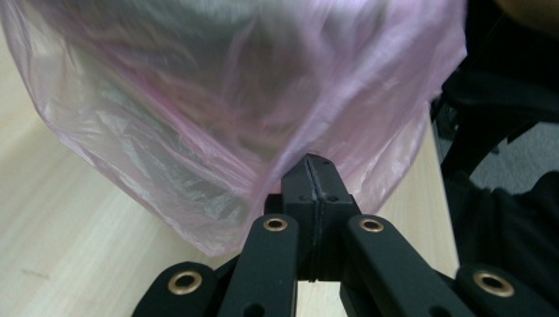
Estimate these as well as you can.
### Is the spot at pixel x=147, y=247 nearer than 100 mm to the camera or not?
No

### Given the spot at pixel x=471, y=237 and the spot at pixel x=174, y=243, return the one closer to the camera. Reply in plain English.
Pretty sure it's the spot at pixel x=174, y=243.

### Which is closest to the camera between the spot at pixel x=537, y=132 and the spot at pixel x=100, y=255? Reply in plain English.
The nearer one is the spot at pixel x=100, y=255.

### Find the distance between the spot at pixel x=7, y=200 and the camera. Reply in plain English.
The camera is 227 mm from the spot at pixel x=7, y=200.

